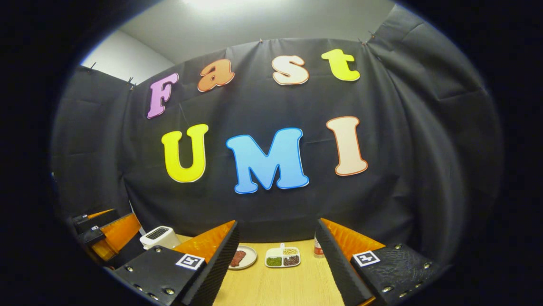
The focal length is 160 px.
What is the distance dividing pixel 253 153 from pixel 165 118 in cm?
60.0

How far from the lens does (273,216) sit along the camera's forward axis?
669 millimetres

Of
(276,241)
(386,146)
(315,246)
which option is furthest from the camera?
(276,241)

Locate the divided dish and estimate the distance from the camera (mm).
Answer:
(282, 256), 531 mm

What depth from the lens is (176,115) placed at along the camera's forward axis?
0.711 m

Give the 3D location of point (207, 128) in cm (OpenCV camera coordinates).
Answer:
(-31.2, -13.9, 69.1)

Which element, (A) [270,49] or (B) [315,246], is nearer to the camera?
(B) [315,246]

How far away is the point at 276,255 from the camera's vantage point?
0.545m

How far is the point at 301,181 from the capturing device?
0.653 metres

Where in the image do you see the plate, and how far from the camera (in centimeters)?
[242, 257], 54.8 centimeters

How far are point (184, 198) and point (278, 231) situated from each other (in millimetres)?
541

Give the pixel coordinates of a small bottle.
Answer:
(318, 247)

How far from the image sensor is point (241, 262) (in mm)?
517

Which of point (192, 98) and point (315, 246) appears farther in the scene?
point (192, 98)

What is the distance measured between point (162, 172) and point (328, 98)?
1000 mm

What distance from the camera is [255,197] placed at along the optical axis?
674mm

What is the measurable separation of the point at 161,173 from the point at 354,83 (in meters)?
1.204

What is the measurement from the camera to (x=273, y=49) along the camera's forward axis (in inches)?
26.05

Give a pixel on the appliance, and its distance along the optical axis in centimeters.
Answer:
[159, 237], 46.3 centimeters

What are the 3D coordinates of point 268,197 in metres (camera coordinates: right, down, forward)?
(-0.016, 0.229, 0.669)

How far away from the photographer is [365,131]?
0.615 m
